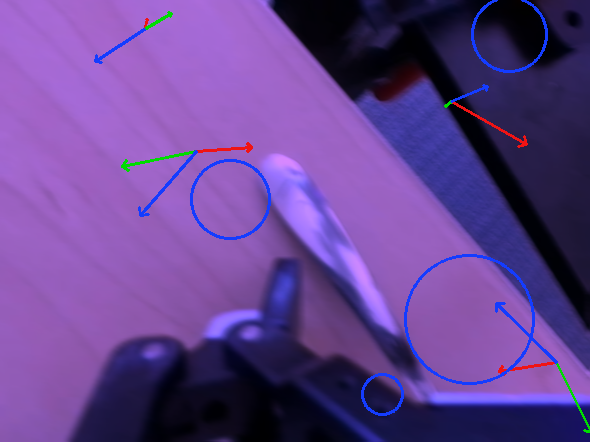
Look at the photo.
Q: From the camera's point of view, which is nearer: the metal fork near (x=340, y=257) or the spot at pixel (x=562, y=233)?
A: the metal fork near (x=340, y=257)
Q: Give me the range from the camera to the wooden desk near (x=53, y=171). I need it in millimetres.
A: 153 mm
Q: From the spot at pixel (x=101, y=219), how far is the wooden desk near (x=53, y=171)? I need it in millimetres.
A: 18 mm
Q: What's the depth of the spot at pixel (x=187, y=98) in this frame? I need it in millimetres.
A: 163 mm
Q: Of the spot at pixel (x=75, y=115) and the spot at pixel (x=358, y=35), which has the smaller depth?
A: the spot at pixel (x=75, y=115)
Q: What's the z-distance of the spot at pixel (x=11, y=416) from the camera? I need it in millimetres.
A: 145 mm
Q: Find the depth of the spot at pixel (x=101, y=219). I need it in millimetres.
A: 154 mm
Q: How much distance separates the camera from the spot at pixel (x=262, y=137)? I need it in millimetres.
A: 166 mm
